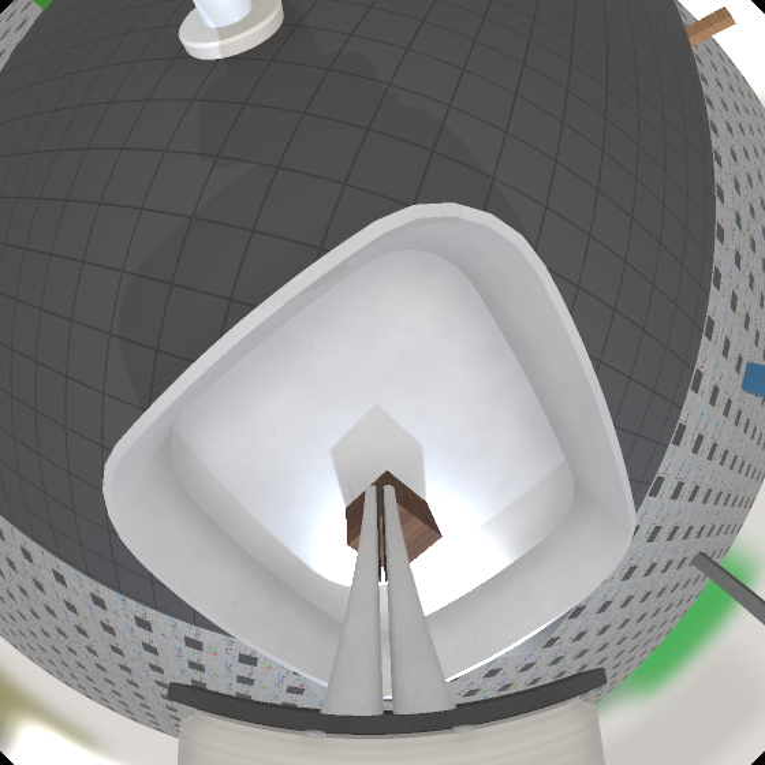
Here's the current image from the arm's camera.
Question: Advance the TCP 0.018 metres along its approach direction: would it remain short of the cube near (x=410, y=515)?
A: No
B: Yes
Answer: B

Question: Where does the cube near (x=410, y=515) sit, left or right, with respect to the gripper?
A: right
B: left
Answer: A

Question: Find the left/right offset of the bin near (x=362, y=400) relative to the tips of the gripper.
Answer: 0.009 metres to the left

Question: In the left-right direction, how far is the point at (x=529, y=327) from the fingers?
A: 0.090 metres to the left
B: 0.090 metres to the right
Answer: B

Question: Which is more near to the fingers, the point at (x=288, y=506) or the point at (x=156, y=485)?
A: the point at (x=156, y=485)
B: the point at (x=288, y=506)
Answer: B

